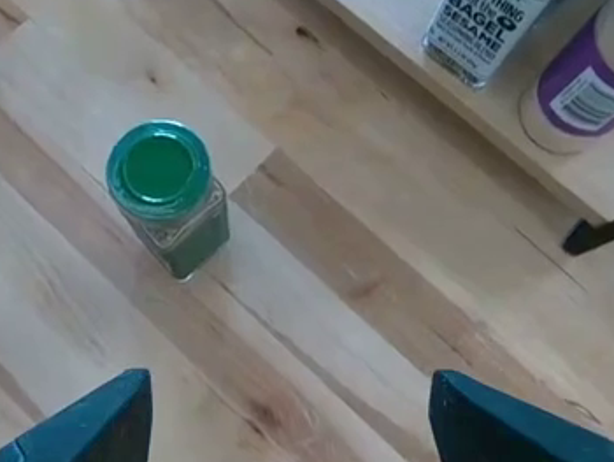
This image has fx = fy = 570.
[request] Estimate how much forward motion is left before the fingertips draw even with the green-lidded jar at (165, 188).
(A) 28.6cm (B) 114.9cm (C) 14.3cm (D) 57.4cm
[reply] C
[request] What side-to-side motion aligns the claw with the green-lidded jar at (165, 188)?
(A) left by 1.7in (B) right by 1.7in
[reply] A
